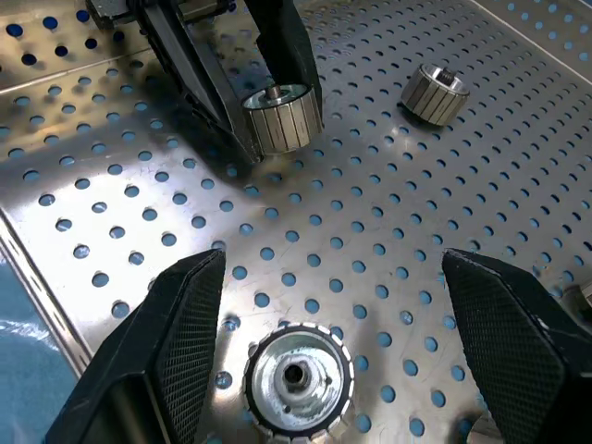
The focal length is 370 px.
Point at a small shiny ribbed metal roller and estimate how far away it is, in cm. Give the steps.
Location: (435, 94)
Endpoints: (411, 79), (458, 109)
Span in pixels = √((458 − 411)² + (109 − 79)²) = 56 px
Actual span ≈ 3.3 cm
Distance = focal length × actual span / span in pixels = 370 × 3.3 / 56 = 21.8 cm
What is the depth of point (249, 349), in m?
0.135
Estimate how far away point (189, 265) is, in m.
0.088
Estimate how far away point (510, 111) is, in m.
0.256
